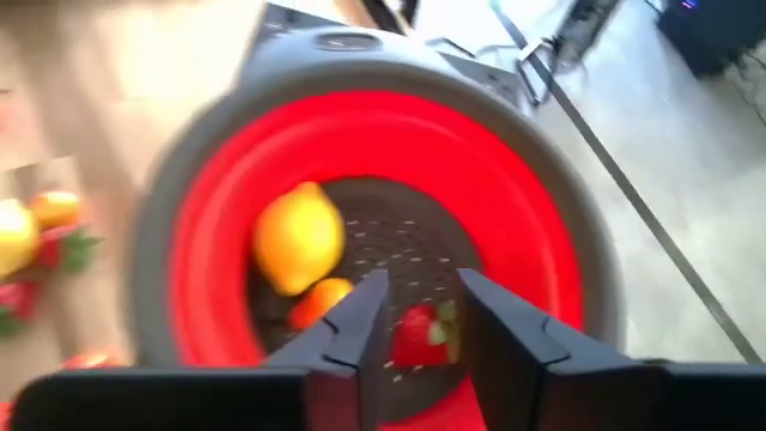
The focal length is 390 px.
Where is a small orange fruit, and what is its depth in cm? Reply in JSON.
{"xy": [318, 298], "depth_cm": 18.5}
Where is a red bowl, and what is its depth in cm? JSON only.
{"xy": [205, 259], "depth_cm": 15.9}
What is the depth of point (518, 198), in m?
0.21
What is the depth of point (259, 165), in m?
0.18
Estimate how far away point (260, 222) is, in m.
0.19
